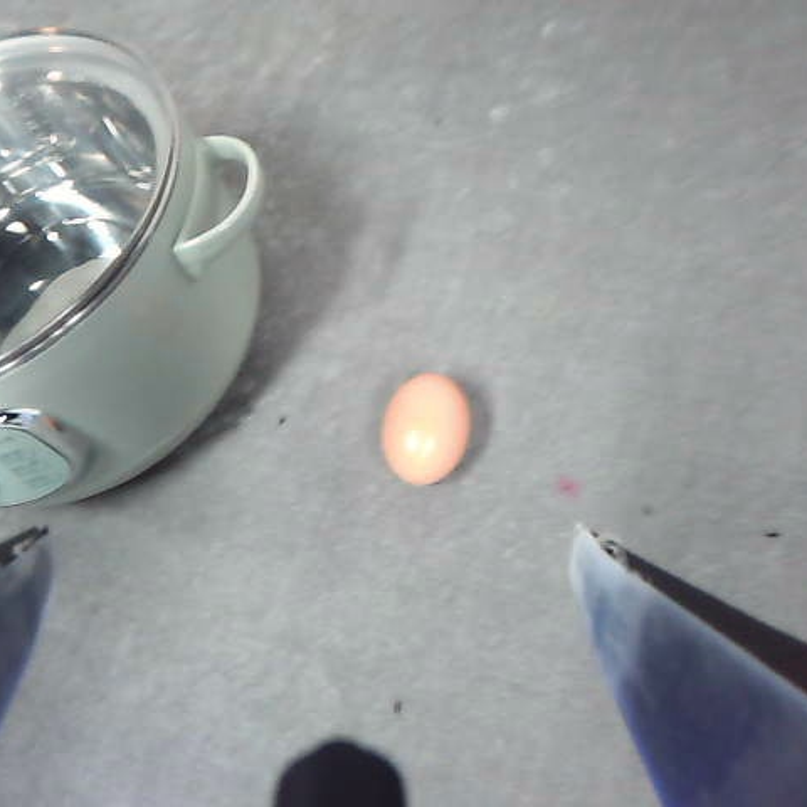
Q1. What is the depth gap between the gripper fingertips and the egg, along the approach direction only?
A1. 229 mm

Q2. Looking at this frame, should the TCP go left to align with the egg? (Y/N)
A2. N

